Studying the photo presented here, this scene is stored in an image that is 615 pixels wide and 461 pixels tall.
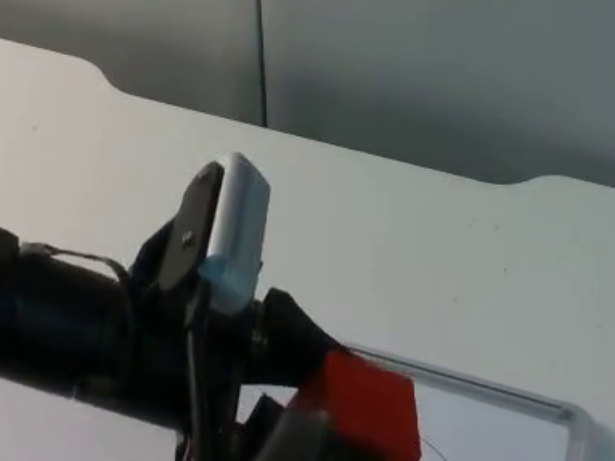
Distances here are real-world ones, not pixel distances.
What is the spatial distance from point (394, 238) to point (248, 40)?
230mm

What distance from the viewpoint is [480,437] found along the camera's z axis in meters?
0.631

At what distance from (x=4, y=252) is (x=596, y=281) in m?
0.464

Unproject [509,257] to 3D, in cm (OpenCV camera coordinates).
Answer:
(15.5, 2.1, 74.2)

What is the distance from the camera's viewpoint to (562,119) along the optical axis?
0.796m

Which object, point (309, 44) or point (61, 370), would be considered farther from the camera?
point (309, 44)

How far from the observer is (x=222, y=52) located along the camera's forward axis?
0.875m

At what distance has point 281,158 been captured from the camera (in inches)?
31.92

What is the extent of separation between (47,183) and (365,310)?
0.899 feet

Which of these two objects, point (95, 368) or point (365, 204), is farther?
point (365, 204)

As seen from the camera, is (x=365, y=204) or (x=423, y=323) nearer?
(x=423, y=323)

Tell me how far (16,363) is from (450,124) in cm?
51.1

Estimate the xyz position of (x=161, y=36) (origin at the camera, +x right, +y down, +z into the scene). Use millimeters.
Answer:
(-130, -174, 887)

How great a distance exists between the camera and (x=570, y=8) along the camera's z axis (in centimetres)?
71.5

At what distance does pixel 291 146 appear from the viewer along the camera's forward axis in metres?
0.820

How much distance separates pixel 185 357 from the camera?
1.399 feet

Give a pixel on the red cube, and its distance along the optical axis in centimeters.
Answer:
[373, 416], 47.0 centimeters

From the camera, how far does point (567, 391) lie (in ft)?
2.175
